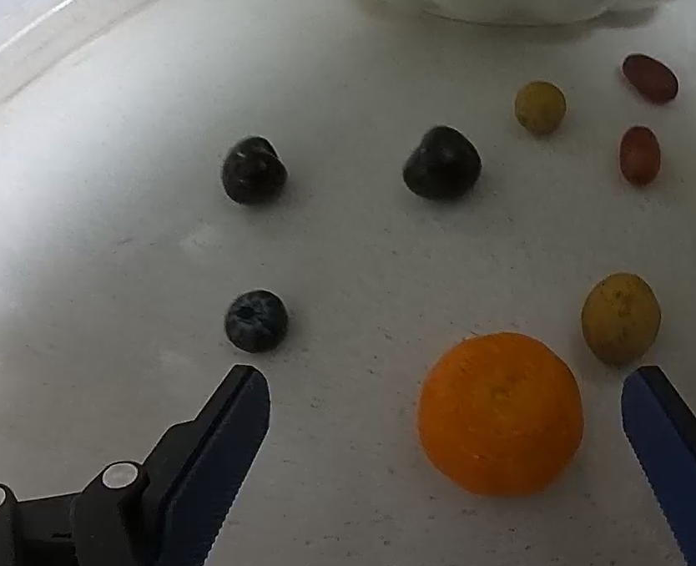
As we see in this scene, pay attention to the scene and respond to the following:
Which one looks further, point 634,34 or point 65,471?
point 634,34

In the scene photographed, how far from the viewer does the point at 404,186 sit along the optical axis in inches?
7.99

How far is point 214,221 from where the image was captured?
21.7 cm

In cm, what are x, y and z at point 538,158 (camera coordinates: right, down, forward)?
(7.7, -5.1, 19.5)

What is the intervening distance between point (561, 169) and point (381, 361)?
0.344ft

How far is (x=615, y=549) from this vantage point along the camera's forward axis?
0.12 meters

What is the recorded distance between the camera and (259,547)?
14.5 cm

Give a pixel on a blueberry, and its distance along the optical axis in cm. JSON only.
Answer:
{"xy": [255, 320], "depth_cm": 17.2}

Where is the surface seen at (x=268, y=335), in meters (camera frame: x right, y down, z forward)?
(-0.027, 0.018, 0.171)

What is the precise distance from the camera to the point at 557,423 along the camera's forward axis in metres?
0.12

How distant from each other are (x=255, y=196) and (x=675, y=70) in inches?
8.42

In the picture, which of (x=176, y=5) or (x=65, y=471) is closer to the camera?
(x=65, y=471)

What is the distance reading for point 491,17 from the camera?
222 millimetres

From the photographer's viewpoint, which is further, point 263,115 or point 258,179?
point 263,115

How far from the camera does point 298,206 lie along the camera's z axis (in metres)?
0.21

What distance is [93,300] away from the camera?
211mm

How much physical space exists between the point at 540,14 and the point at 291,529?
0.24m

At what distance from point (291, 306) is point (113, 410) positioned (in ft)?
0.27

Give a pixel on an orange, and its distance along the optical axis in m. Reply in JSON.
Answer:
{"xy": [499, 411], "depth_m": 0.117}
